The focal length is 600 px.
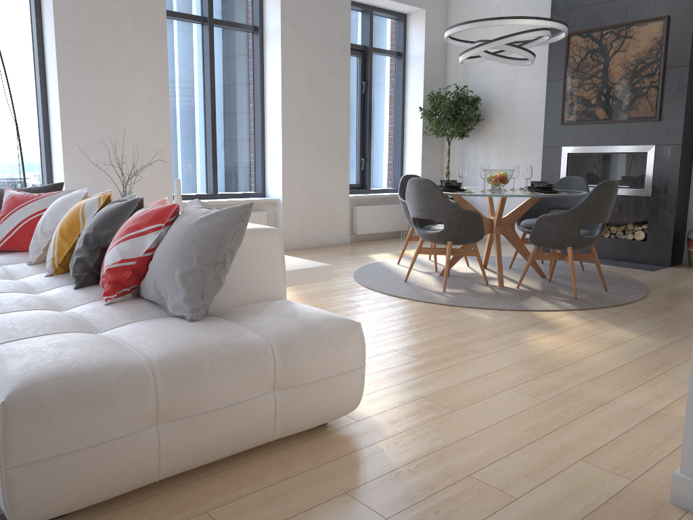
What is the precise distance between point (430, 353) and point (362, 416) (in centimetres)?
89

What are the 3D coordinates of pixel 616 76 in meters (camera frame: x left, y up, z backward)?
(-2.79, 1.90, -6.20)

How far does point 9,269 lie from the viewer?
317cm

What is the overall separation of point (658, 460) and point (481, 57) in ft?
13.7

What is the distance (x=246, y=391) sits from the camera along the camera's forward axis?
76.6 inches

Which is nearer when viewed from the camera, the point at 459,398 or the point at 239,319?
the point at 239,319

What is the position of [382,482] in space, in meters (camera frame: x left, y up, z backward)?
(-0.11, -0.70, -1.90)

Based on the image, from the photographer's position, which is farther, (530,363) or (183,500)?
(530,363)

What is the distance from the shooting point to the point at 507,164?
25.2 ft

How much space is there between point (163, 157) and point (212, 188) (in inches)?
33.4

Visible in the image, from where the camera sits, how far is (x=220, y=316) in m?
2.29

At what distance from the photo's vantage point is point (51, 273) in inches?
116

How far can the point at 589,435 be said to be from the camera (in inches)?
88.4

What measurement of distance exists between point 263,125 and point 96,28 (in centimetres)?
210

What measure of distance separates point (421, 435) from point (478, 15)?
22.6 feet

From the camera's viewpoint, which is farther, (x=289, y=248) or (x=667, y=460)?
(x=289, y=248)

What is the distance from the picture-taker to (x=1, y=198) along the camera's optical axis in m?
3.99

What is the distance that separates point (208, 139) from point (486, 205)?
3706 millimetres

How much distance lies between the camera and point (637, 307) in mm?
4292

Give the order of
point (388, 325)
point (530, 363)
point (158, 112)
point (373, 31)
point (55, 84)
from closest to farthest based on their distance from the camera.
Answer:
point (530, 363), point (388, 325), point (55, 84), point (158, 112), point (373, 31)

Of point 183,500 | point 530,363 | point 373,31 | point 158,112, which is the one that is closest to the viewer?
point 183,500

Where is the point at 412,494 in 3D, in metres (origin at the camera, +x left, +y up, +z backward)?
(-0.20, -0.72, -1.83)

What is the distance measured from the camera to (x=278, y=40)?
6524 mm
